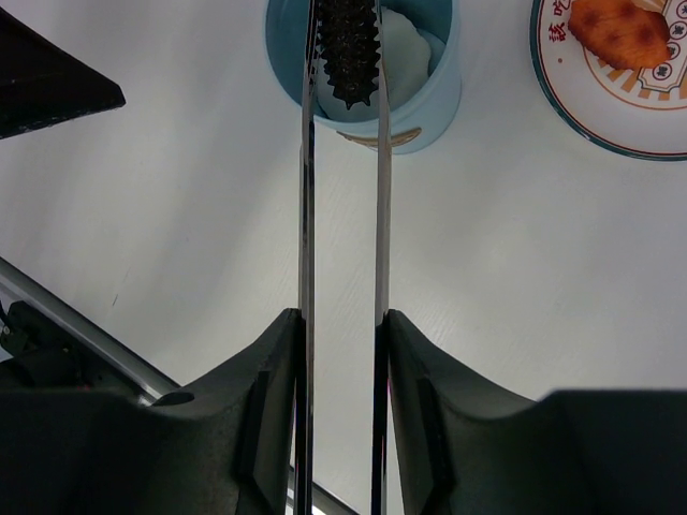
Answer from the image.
Query: In terms of horizontal position, is the food at (628, 37) to the right of the gripper?
Result: Yep.
Query: Is the plate at (628, 112) too far for the gripper's fingertips, given they can travel 10 centimeters at most?
Result: Yep.
